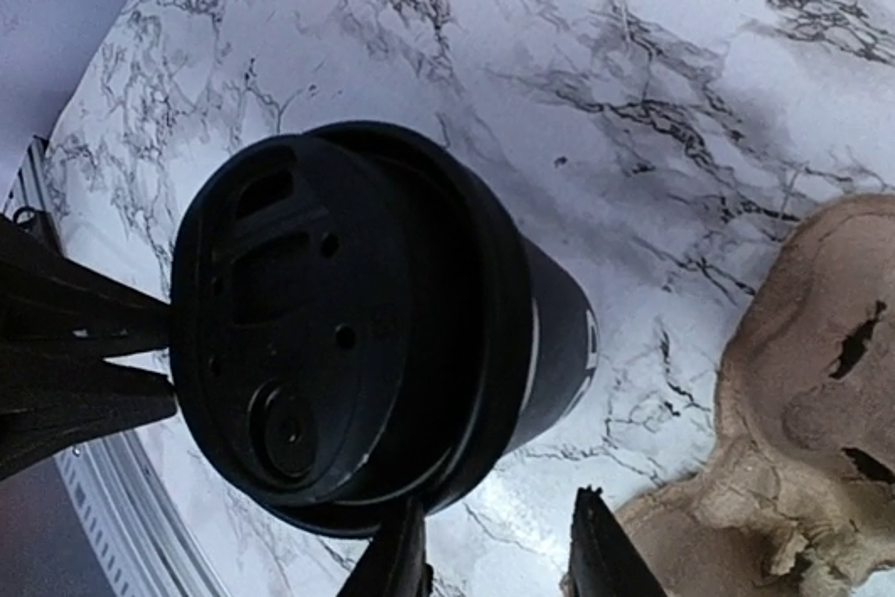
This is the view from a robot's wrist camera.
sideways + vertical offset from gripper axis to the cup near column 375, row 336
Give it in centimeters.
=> 1.9 to the left, 3.3 up
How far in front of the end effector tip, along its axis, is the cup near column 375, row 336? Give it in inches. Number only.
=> 0.5
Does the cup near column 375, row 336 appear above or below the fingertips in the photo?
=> above
